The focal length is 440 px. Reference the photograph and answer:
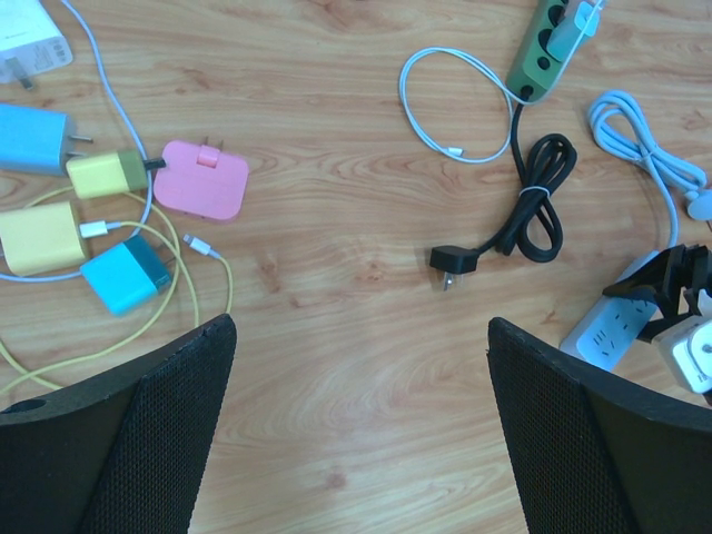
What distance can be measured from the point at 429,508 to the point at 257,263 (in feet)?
0.801

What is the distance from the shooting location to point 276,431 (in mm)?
326

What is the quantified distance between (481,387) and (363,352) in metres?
0.118

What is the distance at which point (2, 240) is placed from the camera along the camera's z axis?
0.892 ft

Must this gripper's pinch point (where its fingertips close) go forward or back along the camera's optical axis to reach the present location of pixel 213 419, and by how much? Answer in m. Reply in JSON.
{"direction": "back", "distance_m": 0.022}

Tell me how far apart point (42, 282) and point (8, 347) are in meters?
0.047

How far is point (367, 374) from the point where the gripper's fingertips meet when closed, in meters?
0.221

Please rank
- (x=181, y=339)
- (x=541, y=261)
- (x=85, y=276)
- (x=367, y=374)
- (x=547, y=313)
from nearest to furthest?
(x=181, y=339), (x=85, y=276), (x=367, y=374), (x=541, y=261), (x=547, y=313)

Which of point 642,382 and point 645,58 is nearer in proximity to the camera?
point 642,382

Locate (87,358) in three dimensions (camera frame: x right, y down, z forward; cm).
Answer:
(-18.9, 6.1, 29.4)

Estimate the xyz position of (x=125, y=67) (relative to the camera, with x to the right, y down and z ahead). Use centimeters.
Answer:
(-19.4, -16.6, 35.0)

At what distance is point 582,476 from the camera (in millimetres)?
84

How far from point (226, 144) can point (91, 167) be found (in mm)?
112

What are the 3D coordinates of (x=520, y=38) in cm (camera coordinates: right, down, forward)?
(19.0, -28.1, 52.2)

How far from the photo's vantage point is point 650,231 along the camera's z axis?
521 millimetres

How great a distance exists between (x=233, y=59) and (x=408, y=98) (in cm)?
17.3

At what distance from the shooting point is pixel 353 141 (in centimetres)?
40.8

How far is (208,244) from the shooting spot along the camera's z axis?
0.328 meters

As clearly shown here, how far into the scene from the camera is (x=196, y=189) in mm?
331

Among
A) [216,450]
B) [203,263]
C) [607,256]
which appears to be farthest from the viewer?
[607,256]

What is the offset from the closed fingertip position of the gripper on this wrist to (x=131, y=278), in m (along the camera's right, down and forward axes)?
(-0.156, -0.015, 0.143)

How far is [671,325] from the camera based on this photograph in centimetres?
35.3

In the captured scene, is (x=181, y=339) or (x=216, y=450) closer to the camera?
(x=181, y=339)

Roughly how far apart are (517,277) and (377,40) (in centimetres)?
28.2

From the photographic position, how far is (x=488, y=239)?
43.5 centimetres

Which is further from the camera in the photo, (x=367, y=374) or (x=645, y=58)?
(x=645, y=58)

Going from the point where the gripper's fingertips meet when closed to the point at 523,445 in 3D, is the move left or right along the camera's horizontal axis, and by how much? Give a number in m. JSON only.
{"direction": "right", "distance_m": 0.043}
